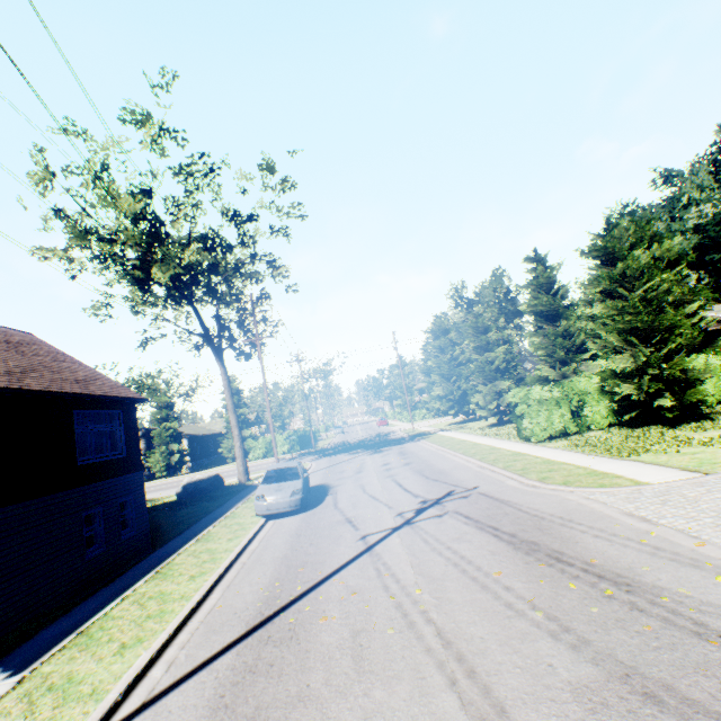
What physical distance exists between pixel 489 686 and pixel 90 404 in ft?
53.7

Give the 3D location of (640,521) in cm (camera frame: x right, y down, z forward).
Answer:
(558, 320, 718)

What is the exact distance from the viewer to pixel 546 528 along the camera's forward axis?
7.68 meters

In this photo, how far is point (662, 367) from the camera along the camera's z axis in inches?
634

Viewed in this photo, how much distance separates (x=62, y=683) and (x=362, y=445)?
3101 cm

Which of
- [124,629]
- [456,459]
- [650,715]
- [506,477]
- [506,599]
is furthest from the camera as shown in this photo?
[456,459]

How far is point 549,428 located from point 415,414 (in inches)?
1768

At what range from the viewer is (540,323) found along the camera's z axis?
26.0 meters

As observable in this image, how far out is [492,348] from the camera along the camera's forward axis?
2912cm

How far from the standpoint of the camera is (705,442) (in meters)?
12.0

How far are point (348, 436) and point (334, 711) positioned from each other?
52.3 m

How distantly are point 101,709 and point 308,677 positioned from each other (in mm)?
2699

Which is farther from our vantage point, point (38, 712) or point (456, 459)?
point (456, 459)

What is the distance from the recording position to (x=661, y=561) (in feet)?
18.5

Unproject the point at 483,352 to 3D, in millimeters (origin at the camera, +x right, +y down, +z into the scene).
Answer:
(10271, -703, 30016)

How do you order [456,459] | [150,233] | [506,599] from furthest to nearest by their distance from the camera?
[150,233] > [456,459] > [506,599]

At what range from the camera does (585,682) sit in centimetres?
376

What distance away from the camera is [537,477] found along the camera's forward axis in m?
11.5

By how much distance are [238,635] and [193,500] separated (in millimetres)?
17937

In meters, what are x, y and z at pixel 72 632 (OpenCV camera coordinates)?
(-5.61, 5.30, 7.03)

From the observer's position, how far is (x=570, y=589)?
17.6 ft

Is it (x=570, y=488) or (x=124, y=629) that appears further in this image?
(x=570, y=488)

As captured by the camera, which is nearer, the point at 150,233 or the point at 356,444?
the point at 150,233
